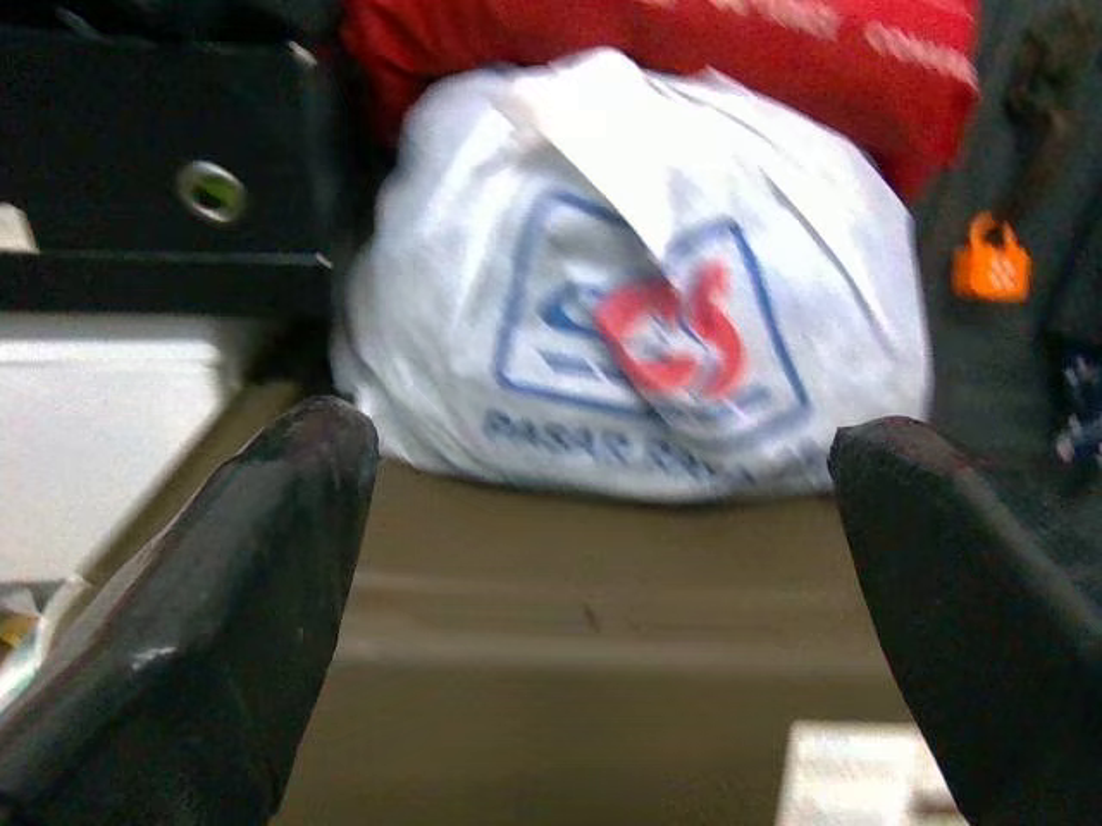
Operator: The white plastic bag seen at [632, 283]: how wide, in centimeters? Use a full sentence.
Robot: Width-wise, the white plastic bag seen at [632, 283] comes in at 29.9 centimeters.
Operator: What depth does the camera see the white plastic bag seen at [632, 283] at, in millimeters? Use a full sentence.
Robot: From the lens, the white plastic bag seen at [632, 283] is about 317 millimeters away.
